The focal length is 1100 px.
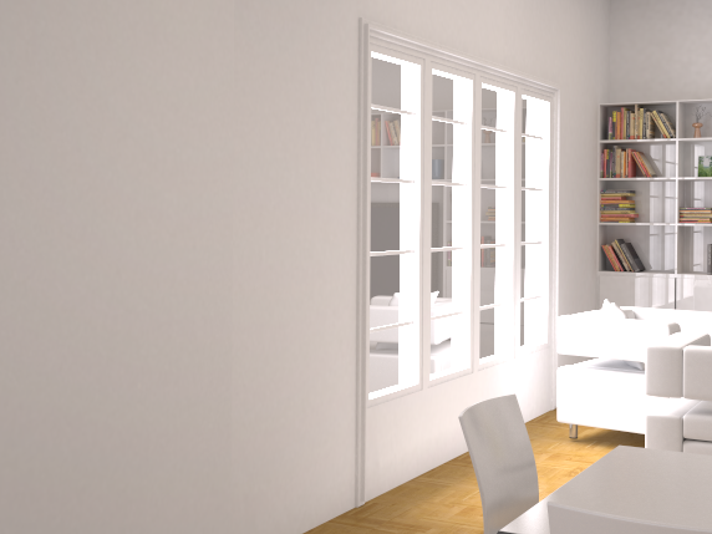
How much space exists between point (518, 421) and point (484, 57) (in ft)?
13.2

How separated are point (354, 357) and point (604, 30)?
530 centimetres

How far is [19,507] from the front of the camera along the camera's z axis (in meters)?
3.37

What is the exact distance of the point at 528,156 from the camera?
820cm

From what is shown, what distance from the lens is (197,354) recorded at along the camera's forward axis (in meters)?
4.17

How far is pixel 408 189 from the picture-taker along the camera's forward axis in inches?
250

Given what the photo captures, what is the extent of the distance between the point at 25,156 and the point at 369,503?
3.16m

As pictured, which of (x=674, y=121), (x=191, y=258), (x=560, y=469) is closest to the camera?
(x=191, y=258)

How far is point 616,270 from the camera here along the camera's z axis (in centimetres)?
973

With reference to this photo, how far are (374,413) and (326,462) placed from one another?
54cm

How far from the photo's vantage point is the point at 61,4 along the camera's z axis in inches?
136

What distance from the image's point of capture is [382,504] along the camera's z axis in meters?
5.83

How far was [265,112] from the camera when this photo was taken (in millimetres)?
4876

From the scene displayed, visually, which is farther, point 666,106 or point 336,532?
point 666,106

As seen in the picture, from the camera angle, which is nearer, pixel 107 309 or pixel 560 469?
pixel 107 309

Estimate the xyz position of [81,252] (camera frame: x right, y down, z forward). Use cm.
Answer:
(-90, -5, 357)

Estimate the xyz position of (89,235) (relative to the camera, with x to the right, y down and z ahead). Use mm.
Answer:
(-880, -102, 3602)

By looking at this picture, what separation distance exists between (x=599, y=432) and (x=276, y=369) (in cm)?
352

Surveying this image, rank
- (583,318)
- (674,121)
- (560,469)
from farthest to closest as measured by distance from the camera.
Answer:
1. (674,121)
2. (583,318)
3. (560,469)

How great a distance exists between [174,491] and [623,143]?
6792mm

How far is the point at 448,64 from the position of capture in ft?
22.0

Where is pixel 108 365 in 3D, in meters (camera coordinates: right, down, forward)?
(-0.84, 0.33, 3.71)

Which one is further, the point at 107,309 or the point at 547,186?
the point at 547,186
